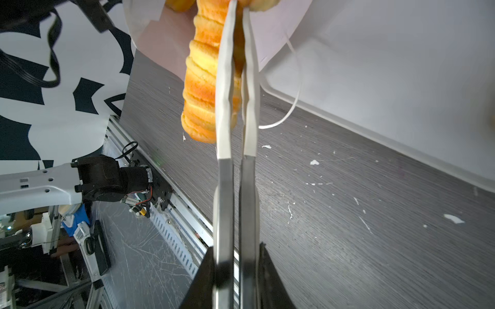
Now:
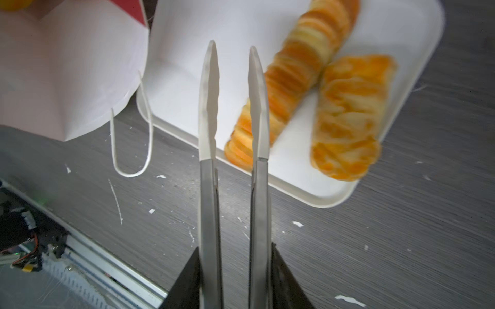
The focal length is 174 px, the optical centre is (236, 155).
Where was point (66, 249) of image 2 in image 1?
[169, 205]
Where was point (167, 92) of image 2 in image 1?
[287, 64]
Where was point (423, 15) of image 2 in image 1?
out of view
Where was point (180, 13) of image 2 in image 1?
out of view
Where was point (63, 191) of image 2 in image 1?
[176, 155]
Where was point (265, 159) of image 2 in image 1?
moved
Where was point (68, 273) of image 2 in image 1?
[167, 226]
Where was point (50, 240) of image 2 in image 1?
[160, 194]
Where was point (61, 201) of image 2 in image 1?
[173, 163]
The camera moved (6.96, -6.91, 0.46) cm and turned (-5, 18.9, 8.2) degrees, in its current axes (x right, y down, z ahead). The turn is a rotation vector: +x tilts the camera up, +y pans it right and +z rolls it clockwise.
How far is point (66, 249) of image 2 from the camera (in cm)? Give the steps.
Same point in image 1: (169, 205)
Lens distortion: small, but non-square pixels can throw off triangulation
Depth ≈ 35.2 cm
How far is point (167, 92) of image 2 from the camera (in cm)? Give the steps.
Same point in image 1: (287, 64)
Lens distortion: small
With the camera's turn undone = (287, 64) rotated by (5, -18.9, -8.2) degrees = (215, 44)
Disparity in x = 215 - 167 = 48 px
Pixels from centre = 215 - 236 = -21 px
Depth = (focal length · move right - pixels from centre · move ahead) / disparity = (174 · 6.96 - (-21) · 0.46) / 48 = (1211.04 - (-9.66)) / 48 = 1220.7 / 48 = 25.4 cm
